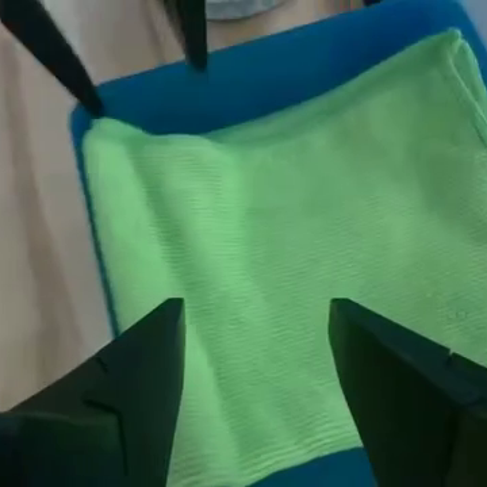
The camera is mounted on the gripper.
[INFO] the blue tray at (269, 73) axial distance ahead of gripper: 5.2 inches
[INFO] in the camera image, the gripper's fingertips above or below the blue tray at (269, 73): below
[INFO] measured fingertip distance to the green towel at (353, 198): 4.2 inches
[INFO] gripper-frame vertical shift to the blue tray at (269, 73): 2.3 inches up
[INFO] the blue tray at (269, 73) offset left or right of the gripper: 0.4 inches to the right
